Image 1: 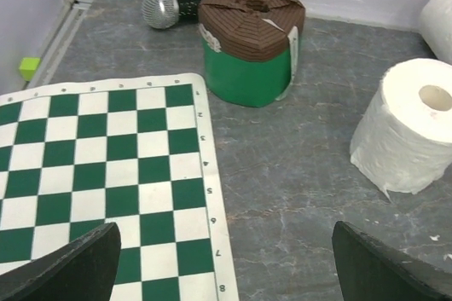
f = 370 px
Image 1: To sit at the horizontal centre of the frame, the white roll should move left.
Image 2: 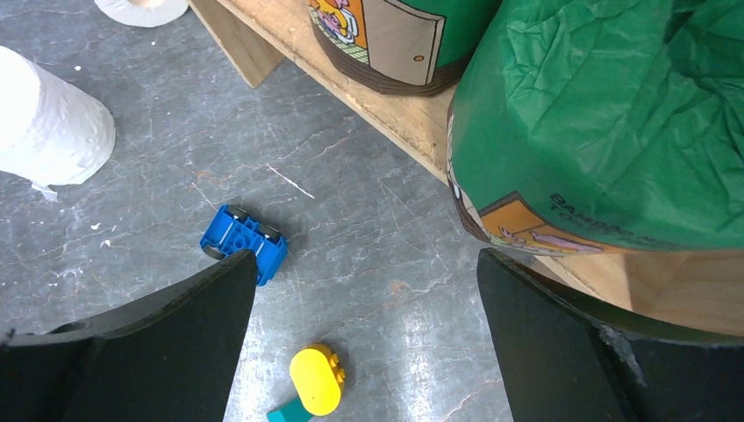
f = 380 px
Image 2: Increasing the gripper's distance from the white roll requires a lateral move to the right.
